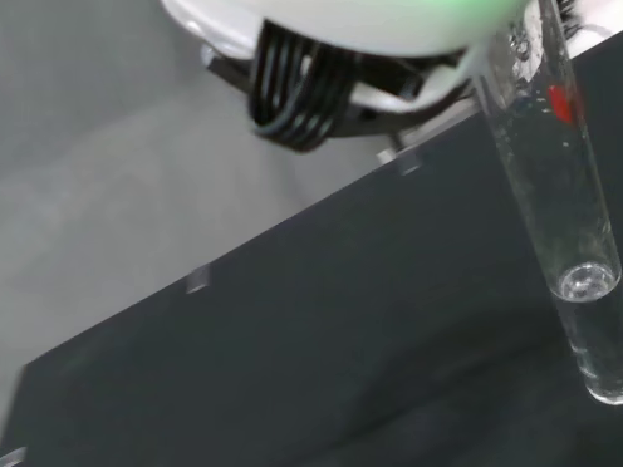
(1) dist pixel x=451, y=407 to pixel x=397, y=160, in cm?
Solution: about 34.9 cm
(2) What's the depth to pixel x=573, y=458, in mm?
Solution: about 452 mm
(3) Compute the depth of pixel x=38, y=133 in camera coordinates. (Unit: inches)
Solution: about 57.2 in
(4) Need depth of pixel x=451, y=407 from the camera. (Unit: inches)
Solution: about 20.8 in
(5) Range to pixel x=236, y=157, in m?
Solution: about 1.594 m
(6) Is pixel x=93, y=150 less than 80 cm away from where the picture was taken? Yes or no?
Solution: no
